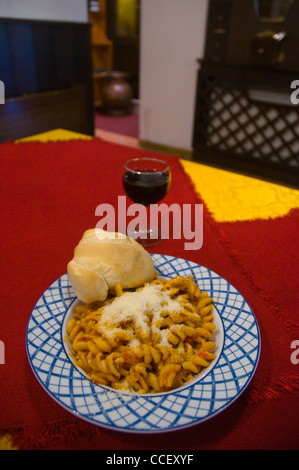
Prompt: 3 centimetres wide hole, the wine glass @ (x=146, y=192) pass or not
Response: no

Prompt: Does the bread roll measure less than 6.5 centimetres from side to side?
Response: no

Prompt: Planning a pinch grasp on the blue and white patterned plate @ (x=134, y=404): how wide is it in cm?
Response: 25 centimetres

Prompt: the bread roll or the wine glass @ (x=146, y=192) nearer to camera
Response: the bread roll

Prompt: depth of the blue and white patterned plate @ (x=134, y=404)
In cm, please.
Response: 52 centimetres

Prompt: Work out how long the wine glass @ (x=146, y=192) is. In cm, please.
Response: 15 centimetres

